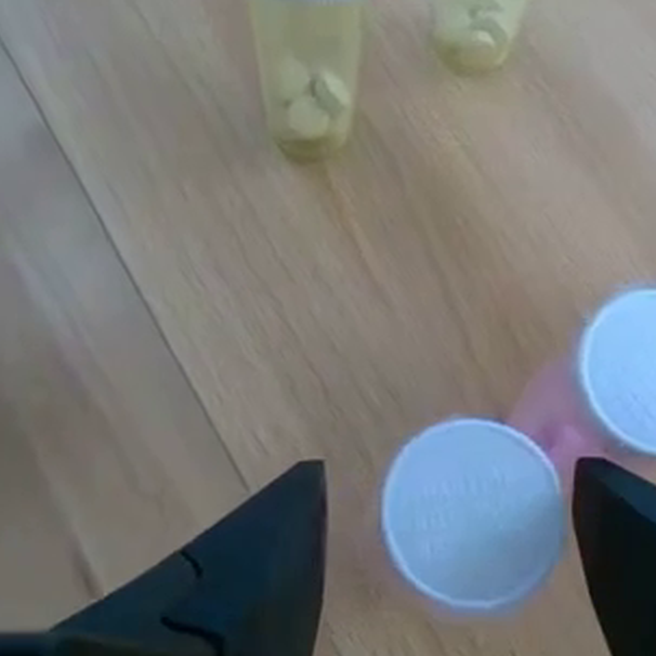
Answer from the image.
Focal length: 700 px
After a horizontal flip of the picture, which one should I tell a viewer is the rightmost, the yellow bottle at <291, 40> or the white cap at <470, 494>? the yellow bottle
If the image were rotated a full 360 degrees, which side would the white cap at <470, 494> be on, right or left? right
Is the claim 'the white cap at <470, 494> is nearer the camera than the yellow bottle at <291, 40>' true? yes
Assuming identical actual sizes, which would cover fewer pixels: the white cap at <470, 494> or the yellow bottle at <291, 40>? the yellow bottle
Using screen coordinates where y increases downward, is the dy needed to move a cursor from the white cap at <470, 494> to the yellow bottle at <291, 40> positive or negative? negative
